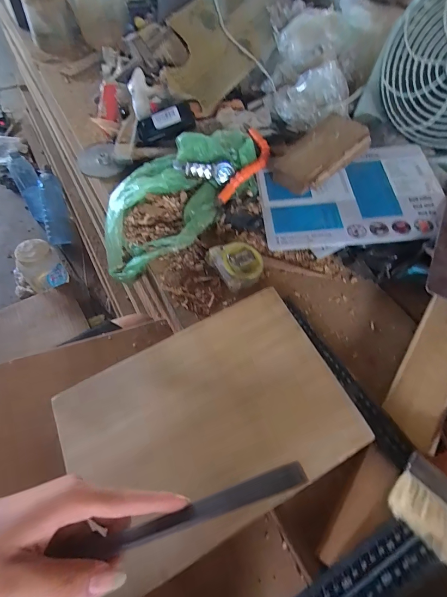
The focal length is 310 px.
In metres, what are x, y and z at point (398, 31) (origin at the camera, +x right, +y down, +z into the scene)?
(0.295, -0.449, 0.528)

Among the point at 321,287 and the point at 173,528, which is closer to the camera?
the point at 173,528

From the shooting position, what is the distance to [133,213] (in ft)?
1.59

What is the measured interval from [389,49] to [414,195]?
0.27 meters

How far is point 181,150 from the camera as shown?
52.8 cm

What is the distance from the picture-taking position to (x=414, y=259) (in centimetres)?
48.9

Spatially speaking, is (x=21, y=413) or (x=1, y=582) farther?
(x=21, y=413)

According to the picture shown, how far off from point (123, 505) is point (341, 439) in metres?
0.20

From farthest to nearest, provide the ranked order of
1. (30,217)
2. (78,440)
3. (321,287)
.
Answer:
(30,217) > (321,287) > (78,440)

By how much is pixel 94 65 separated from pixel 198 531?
99.5cm

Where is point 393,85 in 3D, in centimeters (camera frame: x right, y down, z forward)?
(30.6, -38.4, 56.6)

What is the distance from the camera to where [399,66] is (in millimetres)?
551

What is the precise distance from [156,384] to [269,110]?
1.908ft

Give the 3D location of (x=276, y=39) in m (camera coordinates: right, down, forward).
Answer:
(0.107, -0.518, 0.624)

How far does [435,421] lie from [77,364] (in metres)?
0.44

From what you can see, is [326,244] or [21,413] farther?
[326,244]

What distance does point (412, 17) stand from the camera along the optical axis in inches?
19.96

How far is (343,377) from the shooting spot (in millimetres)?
367

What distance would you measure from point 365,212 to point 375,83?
0.952 ft

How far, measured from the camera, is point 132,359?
0.36 metres

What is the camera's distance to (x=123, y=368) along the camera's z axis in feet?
1.17

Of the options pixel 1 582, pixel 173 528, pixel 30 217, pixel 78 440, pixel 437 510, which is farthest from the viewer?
pixel 30 217

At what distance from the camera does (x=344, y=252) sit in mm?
504
